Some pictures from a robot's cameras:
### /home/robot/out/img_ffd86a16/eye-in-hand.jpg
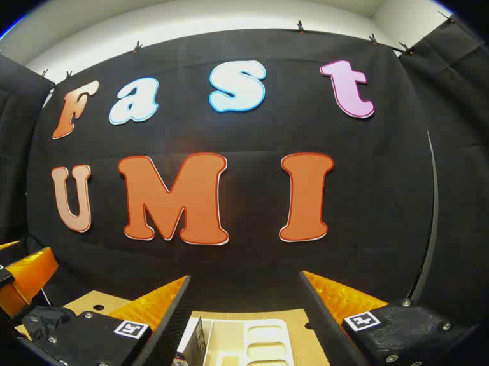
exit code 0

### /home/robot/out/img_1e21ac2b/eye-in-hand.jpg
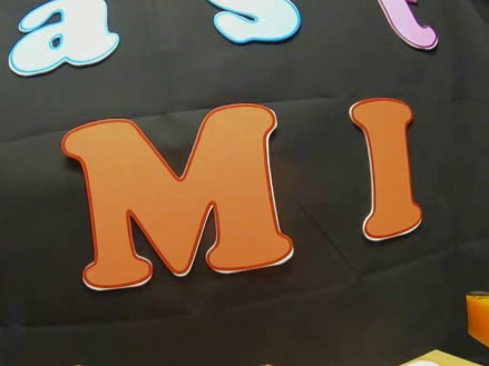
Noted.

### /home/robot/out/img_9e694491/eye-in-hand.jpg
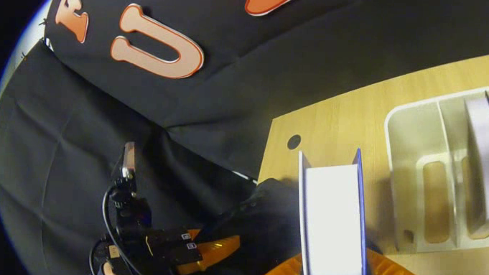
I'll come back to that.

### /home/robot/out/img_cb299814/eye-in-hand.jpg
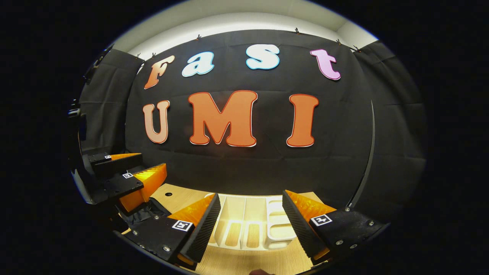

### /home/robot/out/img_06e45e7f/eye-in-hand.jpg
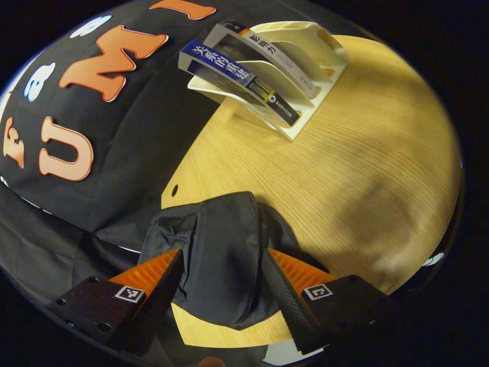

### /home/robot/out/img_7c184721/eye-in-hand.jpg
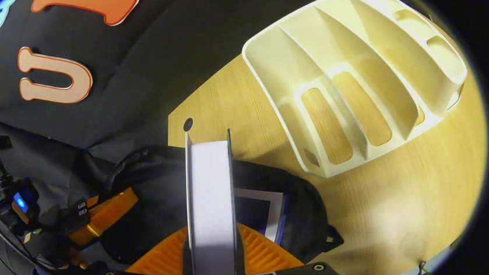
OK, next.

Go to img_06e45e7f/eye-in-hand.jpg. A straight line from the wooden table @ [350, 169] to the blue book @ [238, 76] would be 0.223 m long.
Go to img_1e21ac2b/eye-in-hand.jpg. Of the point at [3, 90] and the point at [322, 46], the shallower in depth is the point at [3, 90].
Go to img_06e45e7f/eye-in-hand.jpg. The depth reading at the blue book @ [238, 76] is 0.199 m.
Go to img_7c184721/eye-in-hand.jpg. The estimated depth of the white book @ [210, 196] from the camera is 0.118 m.
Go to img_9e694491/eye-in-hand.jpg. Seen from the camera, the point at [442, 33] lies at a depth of 0.313 m.
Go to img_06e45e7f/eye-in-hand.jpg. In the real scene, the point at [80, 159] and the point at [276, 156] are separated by 0.759 m, point to point.
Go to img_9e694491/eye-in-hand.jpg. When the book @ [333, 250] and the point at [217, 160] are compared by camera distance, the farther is the point at [217, 160].
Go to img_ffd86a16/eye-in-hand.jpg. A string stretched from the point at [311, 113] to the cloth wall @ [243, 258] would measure 0.578 m.
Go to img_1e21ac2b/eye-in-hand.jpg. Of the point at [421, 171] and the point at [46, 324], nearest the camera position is the point at [46, 324].
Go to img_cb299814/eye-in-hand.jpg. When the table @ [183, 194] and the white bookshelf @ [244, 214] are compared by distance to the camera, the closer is the white bookshelf.
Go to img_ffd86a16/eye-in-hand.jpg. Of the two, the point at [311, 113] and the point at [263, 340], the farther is the point at [311, 113].
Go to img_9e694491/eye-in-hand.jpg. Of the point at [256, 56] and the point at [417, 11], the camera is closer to the point at [417, 11].
